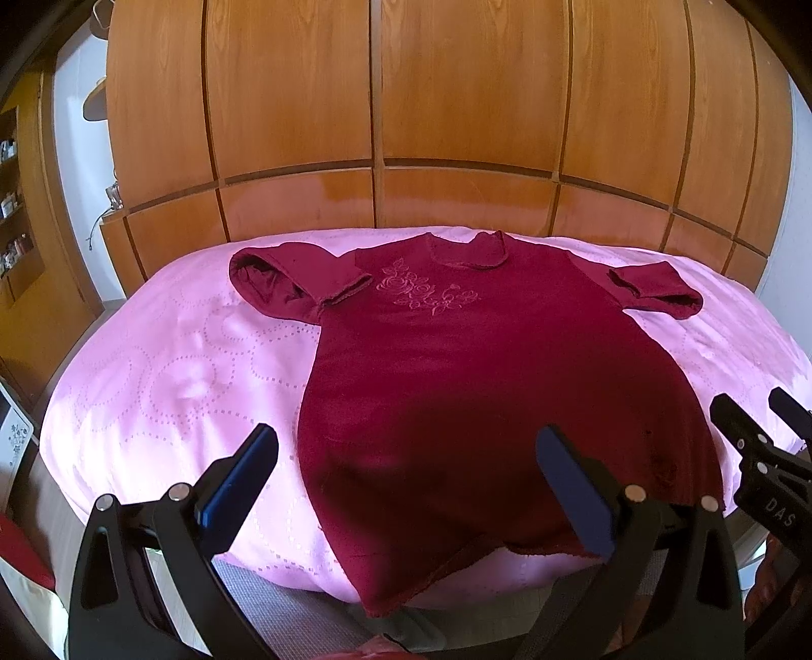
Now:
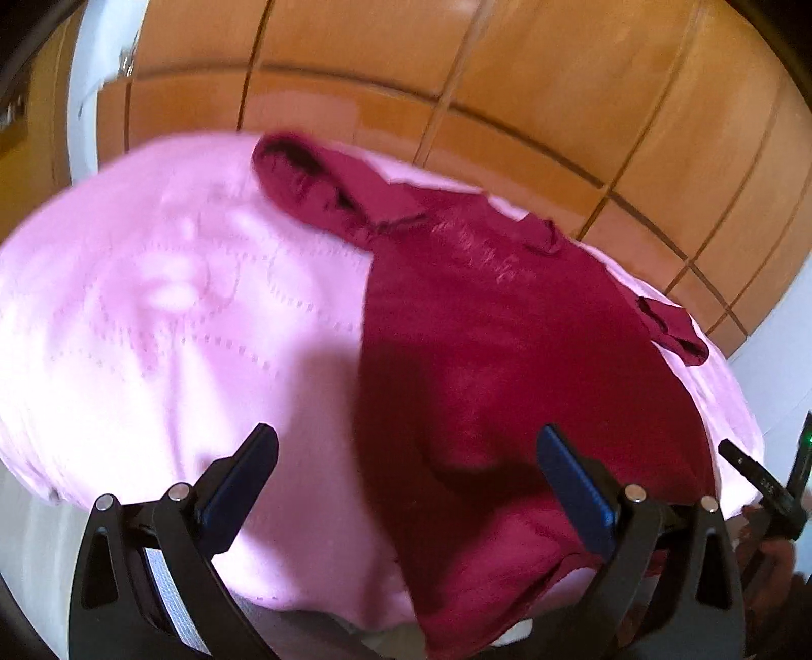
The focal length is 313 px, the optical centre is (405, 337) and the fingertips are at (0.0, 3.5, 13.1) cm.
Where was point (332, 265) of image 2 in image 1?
[293, 343]
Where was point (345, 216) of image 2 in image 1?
[302, 301]
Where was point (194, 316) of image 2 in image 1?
[207, 399]
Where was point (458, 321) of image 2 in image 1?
[386, 360]
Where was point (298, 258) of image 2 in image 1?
[268, 347]
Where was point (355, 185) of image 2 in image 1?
[299, 277]
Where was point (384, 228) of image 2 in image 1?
[330, 302]
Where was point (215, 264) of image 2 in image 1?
[218, 363]
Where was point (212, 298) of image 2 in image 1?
[218, 386]
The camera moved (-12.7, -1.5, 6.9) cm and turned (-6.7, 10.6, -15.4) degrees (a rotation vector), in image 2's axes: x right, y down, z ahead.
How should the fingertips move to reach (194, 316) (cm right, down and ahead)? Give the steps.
Match in image 1: (207, 399)
Lens distortion: too large to triangulate
Estimated depth ≈ 17.5 cm
Right of the camera ≈ -14.3 cm
Down from the camera ≈ -1.4 cm
From the fingertips = (right, down, depth) − fingertips = (-14.3, -1.4, 17.5) − (0.0, 3.5, 13.1) = (-14.3, -4.9, 4.4) cm
Between the fingers? no
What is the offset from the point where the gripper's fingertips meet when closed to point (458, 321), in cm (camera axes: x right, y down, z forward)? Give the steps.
Match in image 1: (386, 360)
Lens distortion: small
Corrected for the turn = (386, 360) rotated by (6.7, -10.6, 15.4) degrees = (327, 310)
Disparity in x = 327 − 458 = -131 px
Pixels from centre = 327 − 405 = -78 px
Depth = (focal length × move right − pixels from centre × move ahead) / disparity = (313 × (-12.7) − (-78) × 6.9) / (-131) = (-3975.1 − (-538.2)) / (-131) = -3436.9 / (-131) = 26.2 cm
Right of the camera = (x − centre x) × depth / focal length = (458 − 405) × 26.2 / 313 = 4.4 cm
Down from the camera = (y − centre y) × depth / focal length = (321 − 337) × 26.2 / 313 = -1.3 cm
From the fingertips = (right, down, depth) − fingertips = (4.4, -1.3, 26.2) − (0.0, 3.5, 13.1) = (4.4, -4.8, 13.1) cm
Between the fingers? no
